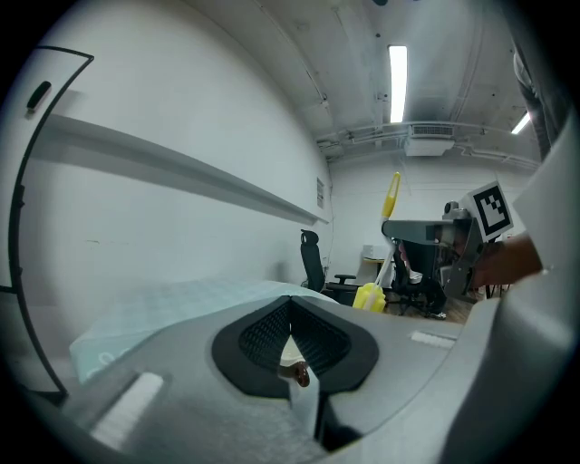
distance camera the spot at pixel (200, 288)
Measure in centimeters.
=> 66.9
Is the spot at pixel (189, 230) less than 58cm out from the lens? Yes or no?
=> no
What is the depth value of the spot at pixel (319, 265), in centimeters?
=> 162.3
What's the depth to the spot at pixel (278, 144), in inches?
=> 58.1
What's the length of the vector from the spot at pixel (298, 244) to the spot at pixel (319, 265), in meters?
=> 0.636
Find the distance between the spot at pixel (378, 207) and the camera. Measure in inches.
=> 111.3
